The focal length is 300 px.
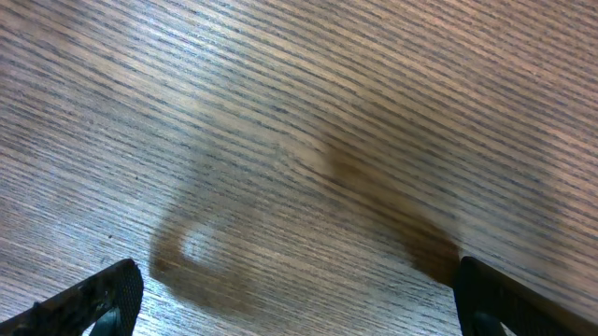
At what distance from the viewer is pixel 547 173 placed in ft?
0.31

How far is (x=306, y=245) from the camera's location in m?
0.10

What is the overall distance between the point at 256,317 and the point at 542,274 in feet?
0.32

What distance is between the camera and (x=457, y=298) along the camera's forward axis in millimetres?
92

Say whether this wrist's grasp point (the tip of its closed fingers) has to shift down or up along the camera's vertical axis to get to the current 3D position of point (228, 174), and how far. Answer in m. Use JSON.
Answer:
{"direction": "up", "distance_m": 0.032}

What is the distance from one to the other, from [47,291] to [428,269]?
13.6cm

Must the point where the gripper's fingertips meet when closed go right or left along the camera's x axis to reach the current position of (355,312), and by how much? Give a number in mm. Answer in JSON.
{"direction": "right", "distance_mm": 20}

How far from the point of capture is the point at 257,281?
0.10 metres

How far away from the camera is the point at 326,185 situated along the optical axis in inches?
3.86

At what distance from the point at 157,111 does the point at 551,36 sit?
0.12m

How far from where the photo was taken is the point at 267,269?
10.3 cm

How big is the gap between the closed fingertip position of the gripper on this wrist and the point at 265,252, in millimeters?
14

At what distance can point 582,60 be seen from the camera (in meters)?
0.09

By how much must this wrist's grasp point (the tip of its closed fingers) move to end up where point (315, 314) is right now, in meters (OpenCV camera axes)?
(0.006, 0.017, 0.009)

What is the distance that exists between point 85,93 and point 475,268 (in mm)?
131

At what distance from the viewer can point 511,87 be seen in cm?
9.1

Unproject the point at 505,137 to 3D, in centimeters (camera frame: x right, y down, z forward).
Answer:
(6.4, -1.0, 9.3)

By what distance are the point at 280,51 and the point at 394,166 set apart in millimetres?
51

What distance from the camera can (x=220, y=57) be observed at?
0.310 feet

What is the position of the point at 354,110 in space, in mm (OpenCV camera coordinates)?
(17, -18, 94)

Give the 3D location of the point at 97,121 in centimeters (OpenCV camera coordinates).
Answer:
(-6.7, -1.5, 10.0)

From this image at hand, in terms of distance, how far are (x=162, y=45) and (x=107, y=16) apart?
0.02m
